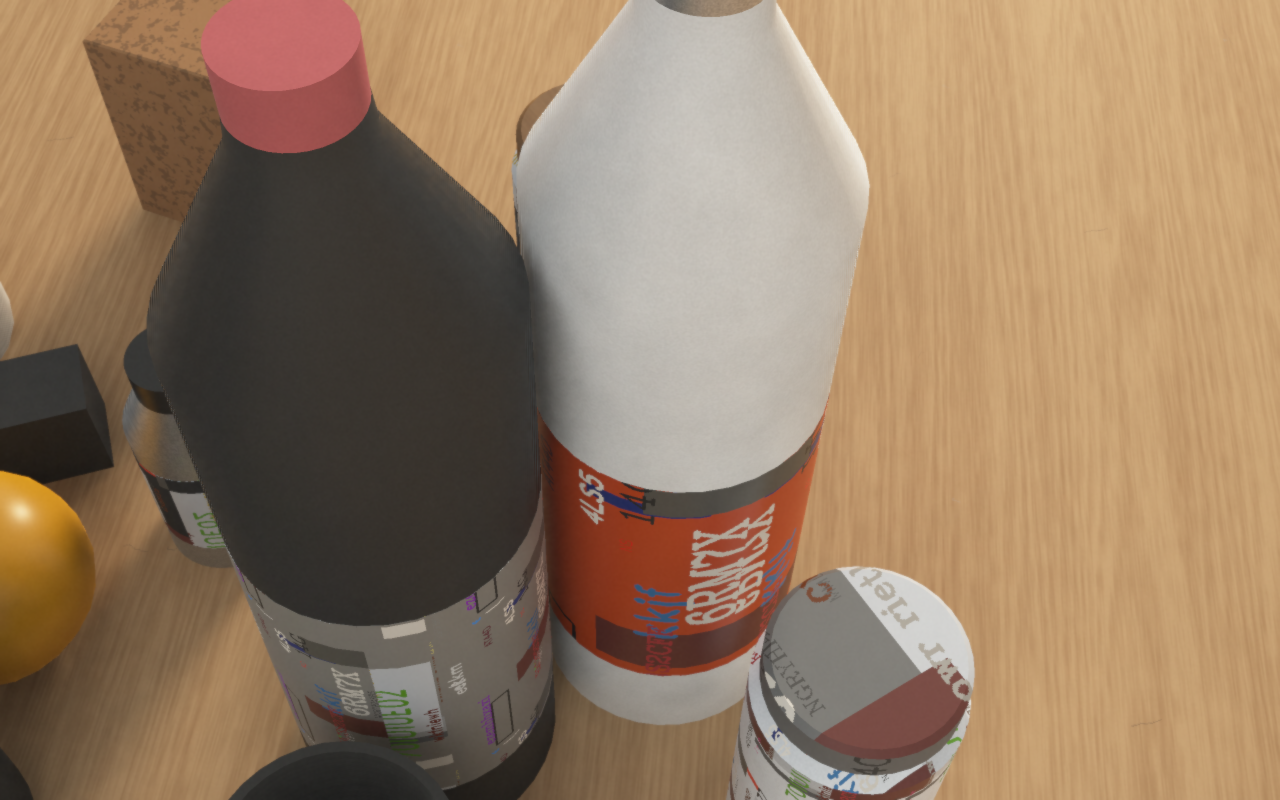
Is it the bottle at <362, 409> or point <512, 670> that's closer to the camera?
the bottle at <362, 409>
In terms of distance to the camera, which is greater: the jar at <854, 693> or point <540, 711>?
I'd go with point <540, 711>.
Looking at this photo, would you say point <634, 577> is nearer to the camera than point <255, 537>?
No
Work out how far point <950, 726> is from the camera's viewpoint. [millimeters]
401mm or so.
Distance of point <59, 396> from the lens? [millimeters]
Its depth is about 567mm.
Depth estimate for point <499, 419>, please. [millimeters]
Approximately 347mm.
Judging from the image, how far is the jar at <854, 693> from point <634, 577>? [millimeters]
roughly 81mm
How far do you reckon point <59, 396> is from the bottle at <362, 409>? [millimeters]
Somewhere around 295mm.
